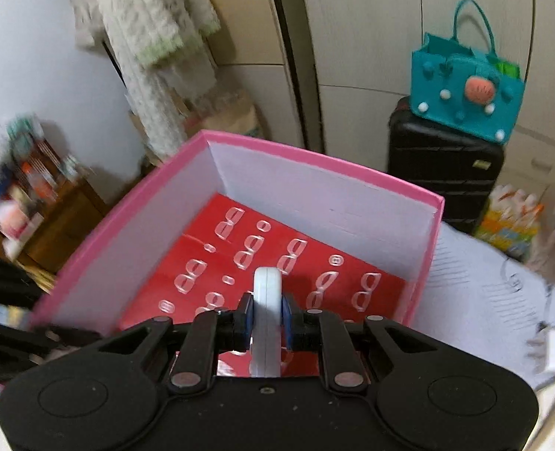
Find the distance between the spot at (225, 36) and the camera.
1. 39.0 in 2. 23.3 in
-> 1
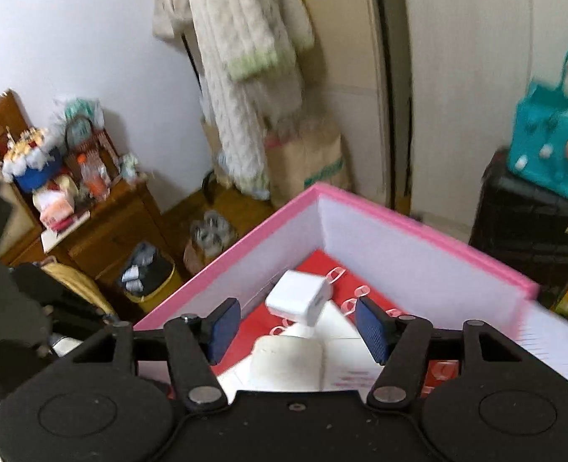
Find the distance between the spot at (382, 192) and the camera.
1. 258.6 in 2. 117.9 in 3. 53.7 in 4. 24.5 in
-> 3
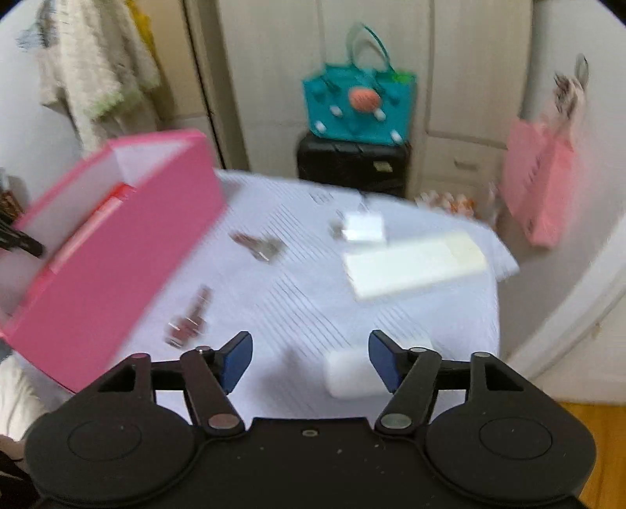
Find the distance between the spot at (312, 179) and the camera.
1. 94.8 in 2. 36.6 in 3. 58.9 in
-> 2
